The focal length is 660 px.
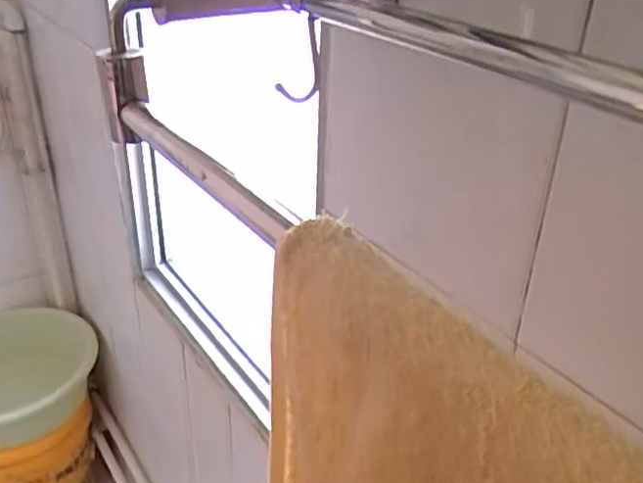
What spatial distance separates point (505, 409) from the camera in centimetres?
14.9

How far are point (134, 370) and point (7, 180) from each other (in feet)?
1.571

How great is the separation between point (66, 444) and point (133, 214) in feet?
2.023

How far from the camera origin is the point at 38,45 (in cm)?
116.3

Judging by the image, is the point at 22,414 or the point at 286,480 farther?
the point at 22,414

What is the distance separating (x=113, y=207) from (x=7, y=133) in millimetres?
241

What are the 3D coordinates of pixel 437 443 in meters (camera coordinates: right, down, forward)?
(0.030, 0.052, 0.168)

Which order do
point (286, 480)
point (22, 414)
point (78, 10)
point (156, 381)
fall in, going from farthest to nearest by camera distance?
point (156, 381) → point (22, 414) → point (78, 10) → point (286, 480)

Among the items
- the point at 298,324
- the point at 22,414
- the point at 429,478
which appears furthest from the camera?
the point at 22,414

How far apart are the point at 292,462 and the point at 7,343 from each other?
1385 millimetres

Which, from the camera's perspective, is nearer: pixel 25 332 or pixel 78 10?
pixel 78 10

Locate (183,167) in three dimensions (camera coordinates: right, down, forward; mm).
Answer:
(-61, -33, 292)

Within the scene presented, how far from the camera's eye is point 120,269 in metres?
1.443

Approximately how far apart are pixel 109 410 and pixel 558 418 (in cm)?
152.8

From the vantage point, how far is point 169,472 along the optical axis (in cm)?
132.8

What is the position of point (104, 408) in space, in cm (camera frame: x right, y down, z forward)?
(-50.9, 39.0, 154.6)

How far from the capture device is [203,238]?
1.043m

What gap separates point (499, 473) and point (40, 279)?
4.786 ft

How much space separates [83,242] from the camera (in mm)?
1447

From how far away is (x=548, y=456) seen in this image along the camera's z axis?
0.454 feet

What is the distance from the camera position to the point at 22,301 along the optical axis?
1.448 metres

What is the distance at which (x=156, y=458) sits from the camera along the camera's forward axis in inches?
53.75

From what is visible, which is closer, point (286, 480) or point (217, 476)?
point (286, 480)
